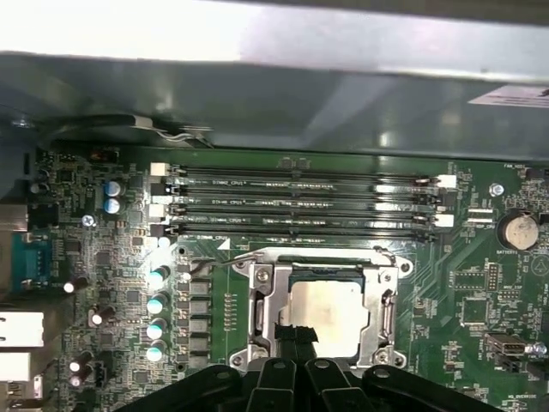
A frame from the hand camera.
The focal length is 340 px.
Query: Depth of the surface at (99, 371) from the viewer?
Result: Close to 180 millimetres.
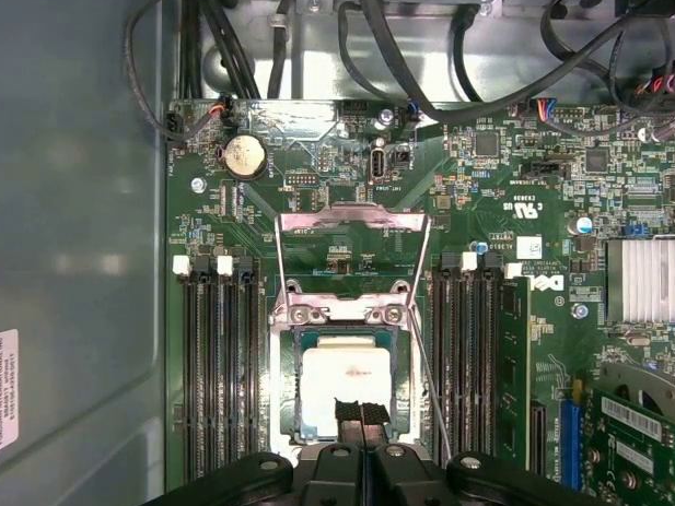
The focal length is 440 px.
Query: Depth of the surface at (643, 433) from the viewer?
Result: Close to 169 millimetres.
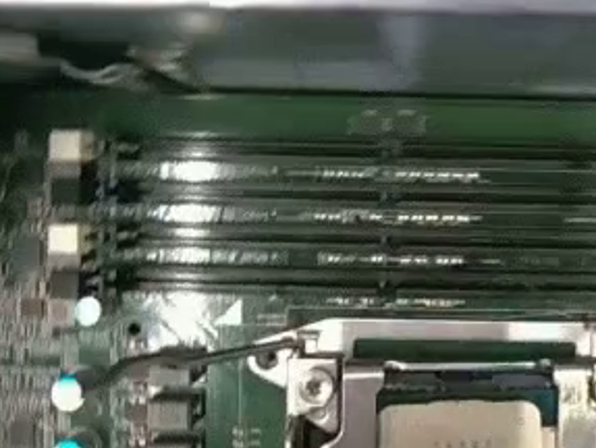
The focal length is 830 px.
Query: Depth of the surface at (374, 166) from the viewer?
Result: Close to 195 millimetres.
